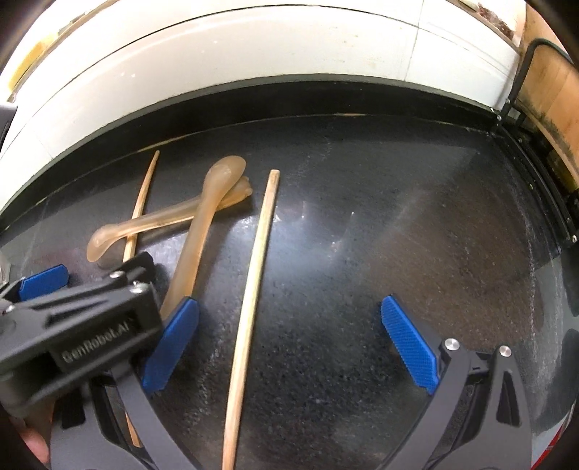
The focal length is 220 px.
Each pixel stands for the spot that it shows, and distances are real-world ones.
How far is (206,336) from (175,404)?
0.049 meters

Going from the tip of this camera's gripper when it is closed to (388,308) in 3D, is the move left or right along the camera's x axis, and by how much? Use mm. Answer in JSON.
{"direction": "right", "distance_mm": 49}

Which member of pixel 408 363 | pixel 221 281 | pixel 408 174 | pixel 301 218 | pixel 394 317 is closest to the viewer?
pixel 408 363

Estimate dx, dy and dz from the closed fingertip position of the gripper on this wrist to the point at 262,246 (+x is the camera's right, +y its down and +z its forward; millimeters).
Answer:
(-18, -31, 4)

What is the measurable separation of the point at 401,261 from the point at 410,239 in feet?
0.063

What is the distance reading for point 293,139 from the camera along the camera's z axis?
7.21 inches

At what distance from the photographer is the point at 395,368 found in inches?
3.98

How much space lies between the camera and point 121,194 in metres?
0.157

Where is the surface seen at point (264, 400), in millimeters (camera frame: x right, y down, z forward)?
(-14, 85, 94)

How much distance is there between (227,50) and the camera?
0.139m

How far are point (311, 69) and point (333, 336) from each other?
225 mm

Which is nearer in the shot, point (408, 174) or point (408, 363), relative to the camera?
point (408, 363)

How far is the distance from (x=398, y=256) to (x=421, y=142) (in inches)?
5.70

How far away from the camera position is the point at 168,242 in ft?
0.444

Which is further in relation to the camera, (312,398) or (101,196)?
(101,196)

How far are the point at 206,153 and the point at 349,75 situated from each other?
0.162 m

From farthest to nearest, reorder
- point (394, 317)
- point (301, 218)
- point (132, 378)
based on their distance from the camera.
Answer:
point (301, 218)
point (394, 317)
point (132, 378)

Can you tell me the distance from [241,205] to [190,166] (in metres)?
0.066

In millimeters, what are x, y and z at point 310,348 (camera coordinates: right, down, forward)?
(11, 59, 108)

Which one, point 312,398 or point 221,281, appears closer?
point 312,398

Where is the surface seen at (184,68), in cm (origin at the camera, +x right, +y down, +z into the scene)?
(-9.6, -15.3, 14.2)

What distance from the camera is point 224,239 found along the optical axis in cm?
13.7

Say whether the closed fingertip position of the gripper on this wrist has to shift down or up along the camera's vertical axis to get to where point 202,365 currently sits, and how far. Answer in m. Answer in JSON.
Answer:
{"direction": "down", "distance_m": 0.034}

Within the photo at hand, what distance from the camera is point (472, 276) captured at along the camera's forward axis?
4.96 inches

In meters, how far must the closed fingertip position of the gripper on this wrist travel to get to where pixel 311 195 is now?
0.072

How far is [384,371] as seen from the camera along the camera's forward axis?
0.101 meters

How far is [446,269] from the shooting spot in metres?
0.129
